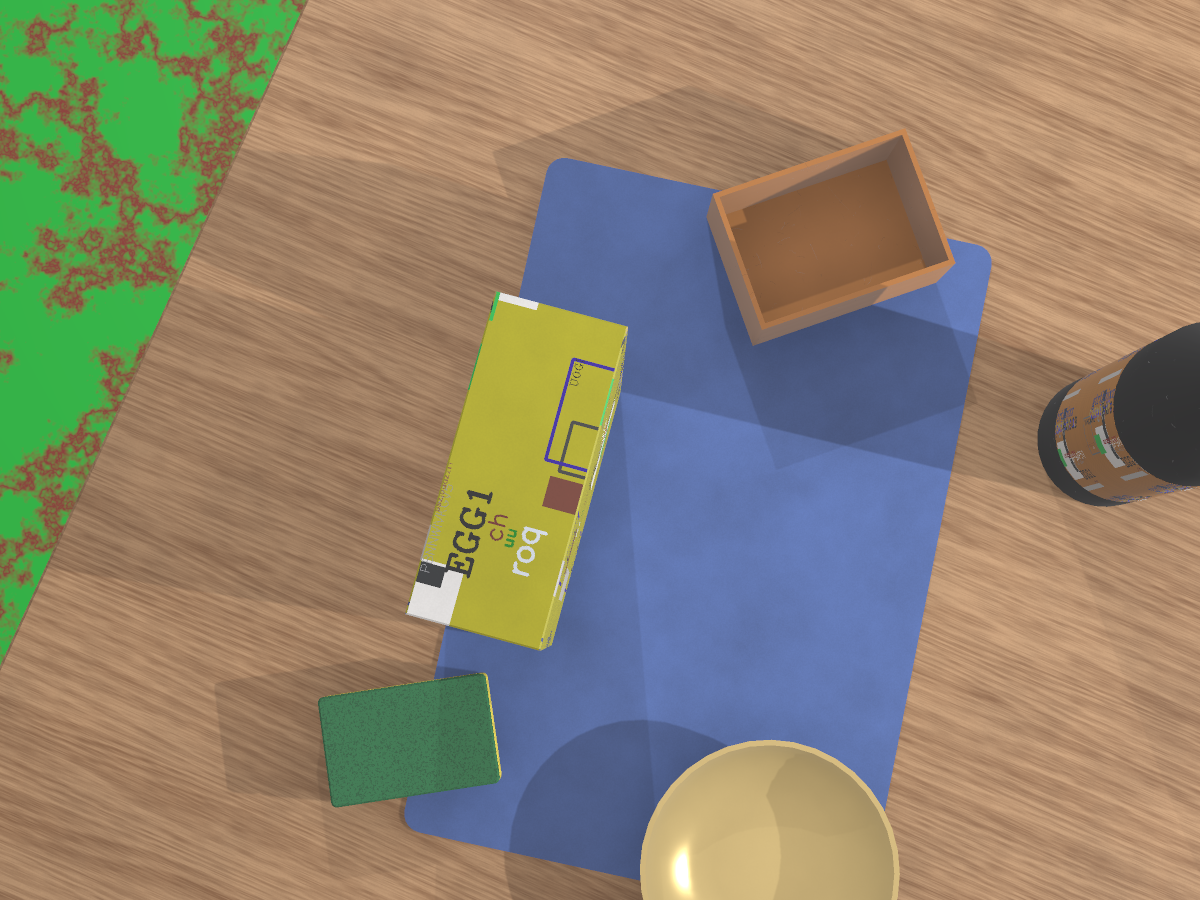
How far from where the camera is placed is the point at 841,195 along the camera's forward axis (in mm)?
1032

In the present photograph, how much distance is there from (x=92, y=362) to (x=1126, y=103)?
1.048m

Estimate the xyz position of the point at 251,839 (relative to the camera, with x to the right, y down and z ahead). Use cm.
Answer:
(-19.6, 21.9, 99.9)

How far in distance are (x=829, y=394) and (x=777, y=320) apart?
0.244 ft

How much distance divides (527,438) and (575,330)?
5.3 centimetres

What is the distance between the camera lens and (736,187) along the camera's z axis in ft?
3.211

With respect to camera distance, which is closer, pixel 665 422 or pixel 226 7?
pixel 665 422

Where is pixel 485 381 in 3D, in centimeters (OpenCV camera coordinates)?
(-5.1, -3.1, 79.6)

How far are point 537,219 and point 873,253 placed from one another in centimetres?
19.6

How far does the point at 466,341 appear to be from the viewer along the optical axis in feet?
3.371

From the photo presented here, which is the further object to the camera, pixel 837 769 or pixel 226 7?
pixel 226 7

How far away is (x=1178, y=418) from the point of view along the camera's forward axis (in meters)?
0.814

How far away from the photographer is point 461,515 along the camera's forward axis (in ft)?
2.592

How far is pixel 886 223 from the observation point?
1.031 m

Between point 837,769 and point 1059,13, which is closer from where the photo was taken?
point 837,769

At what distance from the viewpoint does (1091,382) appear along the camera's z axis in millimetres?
936

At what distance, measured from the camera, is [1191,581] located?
1016 millimetres
